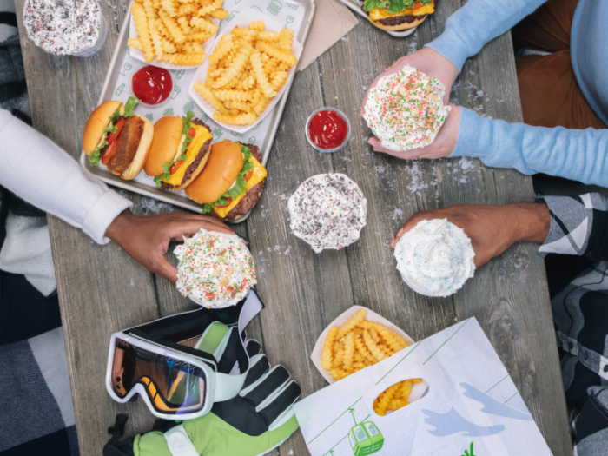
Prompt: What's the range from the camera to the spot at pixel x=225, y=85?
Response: Roughly 68.5 centimetres.

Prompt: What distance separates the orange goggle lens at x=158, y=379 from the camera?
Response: Looks like 66.2 centimetres.

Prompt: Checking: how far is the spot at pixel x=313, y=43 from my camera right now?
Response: Around 72.5 centimetres.

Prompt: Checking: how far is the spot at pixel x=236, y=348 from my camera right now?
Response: Roughly 69.7 centimetres.

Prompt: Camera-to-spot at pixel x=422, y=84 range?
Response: 63.4 centimetres or so.

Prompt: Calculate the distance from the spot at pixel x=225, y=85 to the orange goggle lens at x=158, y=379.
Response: 44.6 centimetres or so.

